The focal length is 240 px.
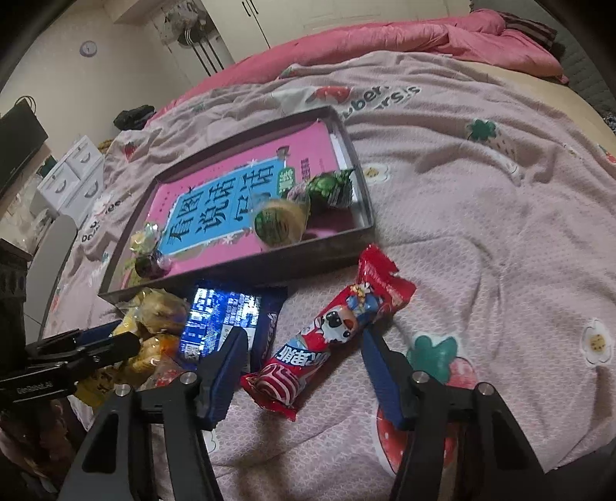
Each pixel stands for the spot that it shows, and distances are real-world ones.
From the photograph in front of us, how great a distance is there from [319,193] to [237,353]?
11.4cm

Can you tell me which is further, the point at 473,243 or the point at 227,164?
the point at 227,164

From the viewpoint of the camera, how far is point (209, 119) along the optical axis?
44.4cm

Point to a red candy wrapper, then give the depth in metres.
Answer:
[331,331], 0.111 metres

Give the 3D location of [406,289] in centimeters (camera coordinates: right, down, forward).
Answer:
(5.5, 2.1, 12.3)

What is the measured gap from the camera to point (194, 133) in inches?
17.32

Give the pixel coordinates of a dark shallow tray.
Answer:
(361, 186)

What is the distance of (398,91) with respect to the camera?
0.247 meters

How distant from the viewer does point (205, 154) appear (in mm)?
315

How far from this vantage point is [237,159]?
0.305m

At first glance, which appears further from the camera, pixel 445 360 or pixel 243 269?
pixel 243 269

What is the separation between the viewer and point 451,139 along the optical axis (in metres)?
0.192

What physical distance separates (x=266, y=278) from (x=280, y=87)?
17.69 inches

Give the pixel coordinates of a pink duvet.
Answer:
[423,34]

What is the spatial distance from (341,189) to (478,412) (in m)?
0.153

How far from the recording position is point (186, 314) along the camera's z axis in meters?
0.141

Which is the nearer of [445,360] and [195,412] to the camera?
[195,412]

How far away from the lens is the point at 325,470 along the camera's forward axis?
0.250 ft

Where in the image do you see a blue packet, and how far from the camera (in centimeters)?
(227, 319), 13.8 centimeters

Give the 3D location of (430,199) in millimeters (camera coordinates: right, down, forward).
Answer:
(95, -41, 165)

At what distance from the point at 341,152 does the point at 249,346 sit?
20.1 centimetres
